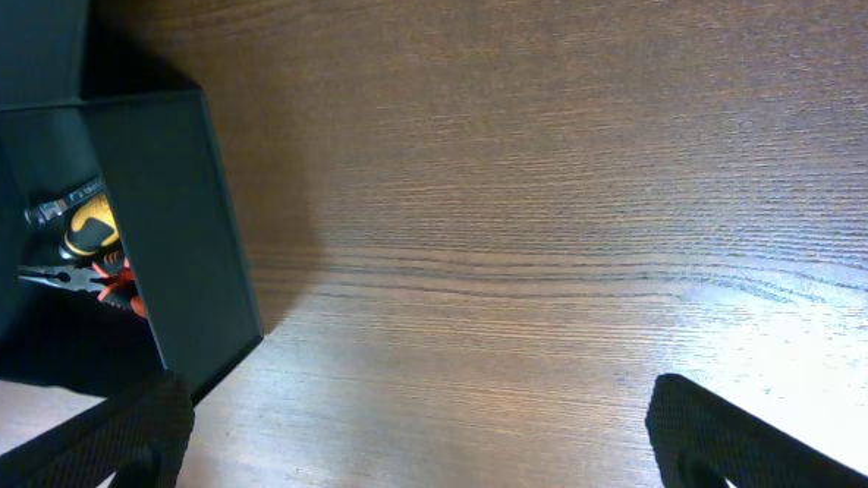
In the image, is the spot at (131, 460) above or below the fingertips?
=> below
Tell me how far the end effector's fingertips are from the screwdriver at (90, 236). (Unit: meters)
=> 0.328
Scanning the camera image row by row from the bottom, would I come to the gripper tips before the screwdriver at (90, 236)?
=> yes
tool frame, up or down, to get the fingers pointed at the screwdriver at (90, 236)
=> down
